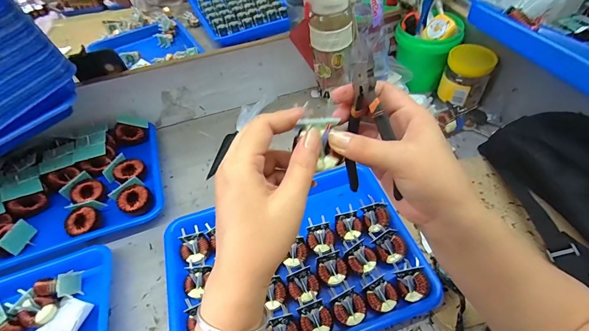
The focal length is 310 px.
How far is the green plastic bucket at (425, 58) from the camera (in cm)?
63.4
